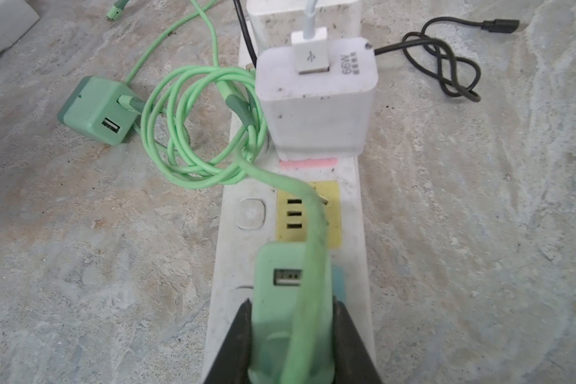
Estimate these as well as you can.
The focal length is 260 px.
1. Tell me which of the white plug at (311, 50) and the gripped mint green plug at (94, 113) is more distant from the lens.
the gripped mint green plug
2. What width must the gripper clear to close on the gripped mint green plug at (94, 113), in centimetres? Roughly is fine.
about 5 cm
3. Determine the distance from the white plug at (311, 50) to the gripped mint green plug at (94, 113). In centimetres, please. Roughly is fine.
about 17 cm
